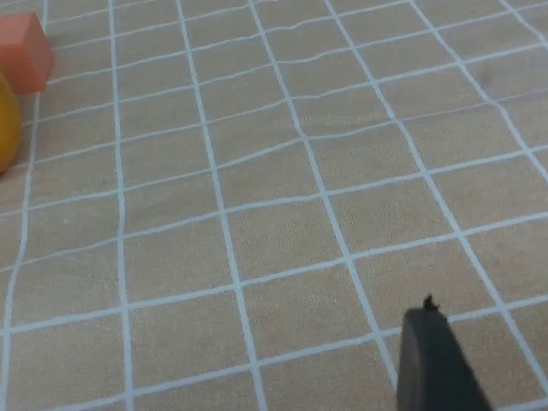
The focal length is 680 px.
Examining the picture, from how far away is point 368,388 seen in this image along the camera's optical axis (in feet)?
0.795

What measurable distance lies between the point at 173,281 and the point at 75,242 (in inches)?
2.28

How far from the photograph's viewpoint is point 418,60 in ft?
1.261

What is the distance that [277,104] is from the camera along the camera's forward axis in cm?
37.1

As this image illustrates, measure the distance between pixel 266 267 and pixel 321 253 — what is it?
0.024 m

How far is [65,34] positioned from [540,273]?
0.346 m

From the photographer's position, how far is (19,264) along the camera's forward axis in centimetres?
30.9

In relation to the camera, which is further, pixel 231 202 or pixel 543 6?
pixel 543 6

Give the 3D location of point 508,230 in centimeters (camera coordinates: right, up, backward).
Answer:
(9.6, -1.0, -28.6)

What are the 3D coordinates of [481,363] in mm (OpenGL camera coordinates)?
(72, -55, -244)

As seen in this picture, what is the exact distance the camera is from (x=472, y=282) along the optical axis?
0.884 ft

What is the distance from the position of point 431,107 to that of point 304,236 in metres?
0.107

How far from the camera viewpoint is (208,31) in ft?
1.438

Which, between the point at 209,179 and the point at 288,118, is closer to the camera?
the point at 209,179

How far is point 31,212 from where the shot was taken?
0.333m

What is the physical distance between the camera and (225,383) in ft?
0.822

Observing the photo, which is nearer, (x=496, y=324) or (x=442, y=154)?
(x=496, y=324)

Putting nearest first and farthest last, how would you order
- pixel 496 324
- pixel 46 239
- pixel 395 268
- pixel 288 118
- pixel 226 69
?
pixel 496 324 < pixel 395 268 < pixel 46 239 < pixel 288 118 < pixel 226 69

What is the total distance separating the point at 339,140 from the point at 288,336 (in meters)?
0.118

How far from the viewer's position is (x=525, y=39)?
0.385 m

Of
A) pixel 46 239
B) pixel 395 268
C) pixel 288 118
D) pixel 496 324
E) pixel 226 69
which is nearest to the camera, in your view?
pixel 496 324

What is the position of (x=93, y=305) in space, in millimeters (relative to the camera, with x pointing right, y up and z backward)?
(-77, -42, -285)

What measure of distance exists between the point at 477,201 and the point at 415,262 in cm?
4.5
